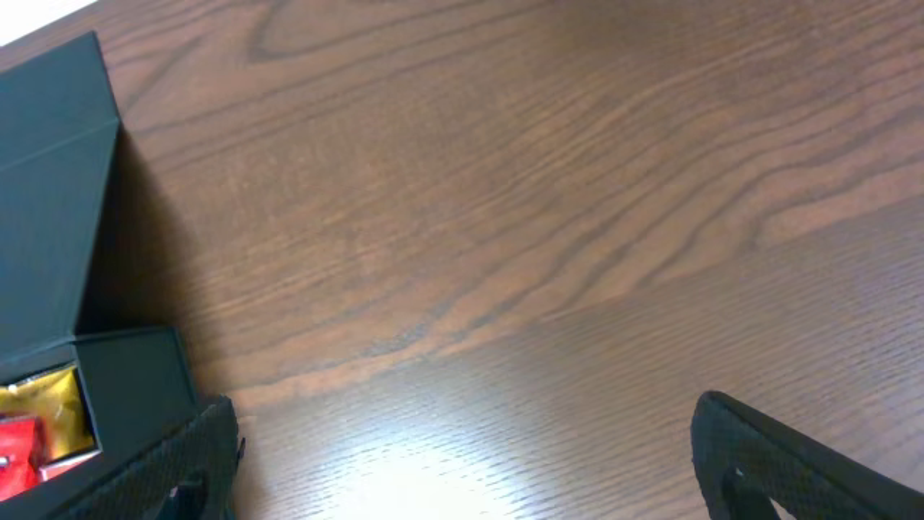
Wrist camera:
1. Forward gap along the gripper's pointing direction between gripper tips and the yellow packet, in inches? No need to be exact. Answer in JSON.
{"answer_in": 7}
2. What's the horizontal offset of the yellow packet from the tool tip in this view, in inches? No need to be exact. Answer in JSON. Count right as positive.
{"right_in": -12}
